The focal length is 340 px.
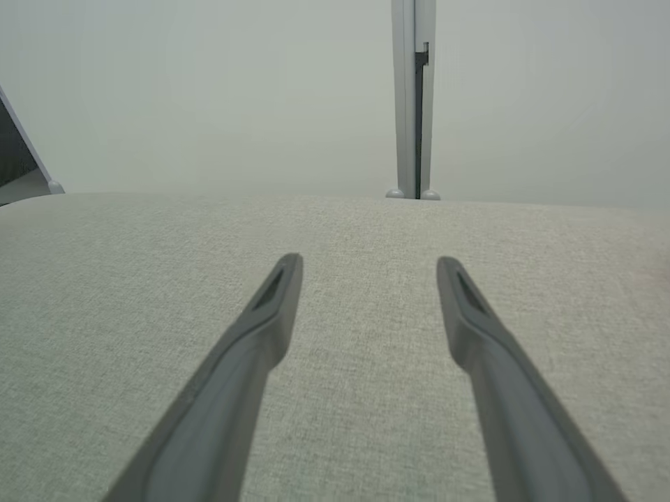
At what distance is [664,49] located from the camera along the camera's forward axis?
1.319 feet

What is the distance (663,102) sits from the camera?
17.10 inches

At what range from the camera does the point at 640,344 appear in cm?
17.4

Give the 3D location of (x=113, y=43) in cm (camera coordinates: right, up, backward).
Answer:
(-43.7, 41.1, -70.1)

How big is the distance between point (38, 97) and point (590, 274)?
114.6 centimetres

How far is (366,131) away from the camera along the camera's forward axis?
625 mm

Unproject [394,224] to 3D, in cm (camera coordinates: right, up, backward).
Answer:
(5.7, 2.5, -32.2)

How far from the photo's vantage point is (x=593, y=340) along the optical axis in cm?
18.1

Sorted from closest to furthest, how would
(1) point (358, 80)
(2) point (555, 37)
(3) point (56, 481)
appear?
1. (3) point (56, 481)
2. (2) point (555, 37)
3. (1) point (358, 80)

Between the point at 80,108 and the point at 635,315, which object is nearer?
the point at 635,315

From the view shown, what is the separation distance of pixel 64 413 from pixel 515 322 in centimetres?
26.3

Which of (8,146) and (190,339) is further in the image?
(8,146)

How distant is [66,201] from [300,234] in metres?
0.402

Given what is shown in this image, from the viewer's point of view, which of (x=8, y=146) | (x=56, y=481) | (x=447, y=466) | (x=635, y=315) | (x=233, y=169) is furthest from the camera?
(x=8, y=146)

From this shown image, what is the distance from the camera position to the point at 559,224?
29.6cm

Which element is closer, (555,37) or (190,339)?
(190,339)

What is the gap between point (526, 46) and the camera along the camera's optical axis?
463mm

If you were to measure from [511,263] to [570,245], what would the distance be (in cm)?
6.2

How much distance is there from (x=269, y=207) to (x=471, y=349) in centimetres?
34.9

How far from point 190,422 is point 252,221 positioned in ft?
1.027

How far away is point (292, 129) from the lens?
2.204 ft

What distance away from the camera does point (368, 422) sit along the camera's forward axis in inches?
6.48

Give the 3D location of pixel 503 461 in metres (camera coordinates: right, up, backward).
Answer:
(0.030, -0.038, -0.058)
